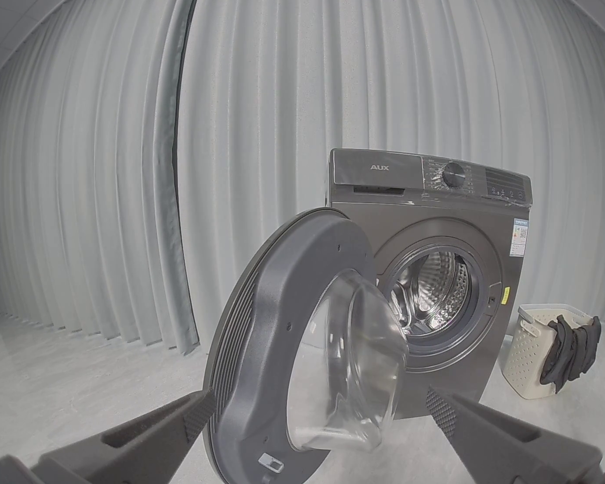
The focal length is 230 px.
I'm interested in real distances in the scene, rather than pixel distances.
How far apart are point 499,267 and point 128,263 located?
1.546 meters

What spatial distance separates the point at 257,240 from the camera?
102.4 cm

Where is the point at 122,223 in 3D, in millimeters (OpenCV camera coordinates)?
(-898, -119, 982)

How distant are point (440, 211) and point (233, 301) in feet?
1.698

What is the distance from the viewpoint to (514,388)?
23.85 inches

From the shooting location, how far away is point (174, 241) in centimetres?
99.9

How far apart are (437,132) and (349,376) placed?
1.128 m

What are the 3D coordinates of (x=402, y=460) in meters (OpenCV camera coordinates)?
(0.293, 0.637, 0.443)

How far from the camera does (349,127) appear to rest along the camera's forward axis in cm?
96.0

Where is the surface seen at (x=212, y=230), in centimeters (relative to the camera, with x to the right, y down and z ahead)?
(-41.5, -6.0, 102.4)

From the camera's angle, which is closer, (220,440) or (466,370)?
(220,440)

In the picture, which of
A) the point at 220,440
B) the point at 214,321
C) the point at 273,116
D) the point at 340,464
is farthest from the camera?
the point at 214,321

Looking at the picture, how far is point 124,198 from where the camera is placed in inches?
38.31

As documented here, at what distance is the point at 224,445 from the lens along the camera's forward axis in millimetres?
150

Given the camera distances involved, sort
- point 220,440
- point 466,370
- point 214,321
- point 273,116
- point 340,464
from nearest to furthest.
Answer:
point 220,440 < point 340,464 < point 466,370 < point 273,116 < point 214,321

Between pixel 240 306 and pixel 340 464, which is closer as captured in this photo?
pixel 240 306

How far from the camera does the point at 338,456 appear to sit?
48.8 centimetres

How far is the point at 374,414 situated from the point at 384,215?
417 mm

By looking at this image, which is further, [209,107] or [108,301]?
[108,301]

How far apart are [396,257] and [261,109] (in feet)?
2.671

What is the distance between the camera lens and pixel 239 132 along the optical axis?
0.923m

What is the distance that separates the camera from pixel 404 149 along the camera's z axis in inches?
37.43

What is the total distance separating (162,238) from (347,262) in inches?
36.94
